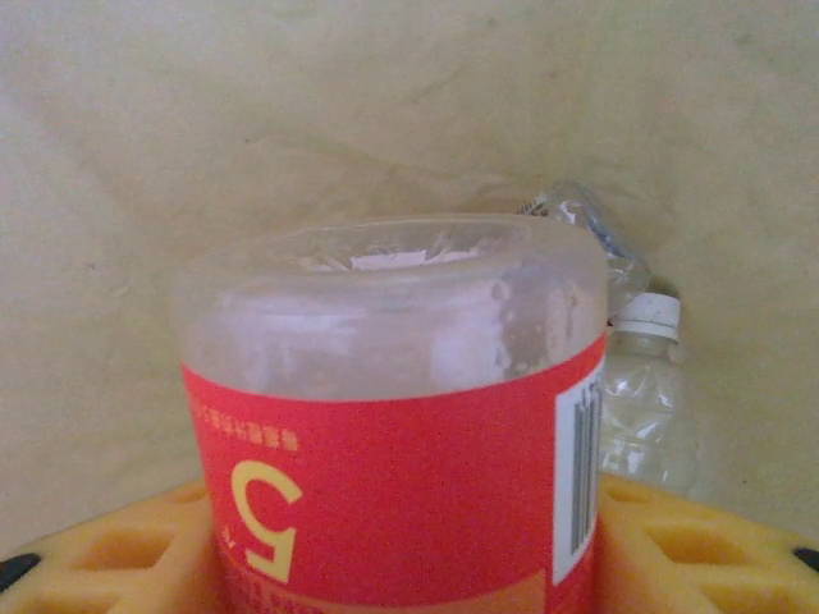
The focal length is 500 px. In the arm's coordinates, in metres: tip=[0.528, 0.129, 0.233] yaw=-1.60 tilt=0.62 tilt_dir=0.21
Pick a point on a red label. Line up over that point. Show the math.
Red label: pixel (398, 448)
Where the gripper would land: (411, 498)
Gap right in the picture ≈ 0.007 m (measured parallel to the ground, though from here the point appears left of the landing spot)
Gap up in the picture ≈ 0.015 m
Picture right, in the arm's axes = (cos(yaw), sin(yaw)) = (cos(-1.60), sin(-1.60)) = (-0.029, -1.000)
Picture up, in the arm's axes = (-sin(yaw), cos(yaw)) = (1.000, -0.029)
Move = gap right × picture right + gap up × picture up = 0.007 × (-0.029, -1.000) + 0.015 × (1.000, -0.029) = (0.015, -0.007) m
Target = tip + move = (0.528, 0.129) + (0.015, -0.007) = (0.543, 0.122) m
Distance to move = √(0.015² + (-0.007)²) = 0.017 m
Lined up already (within 0.02 m)? 0.017 < 0.02, so yes
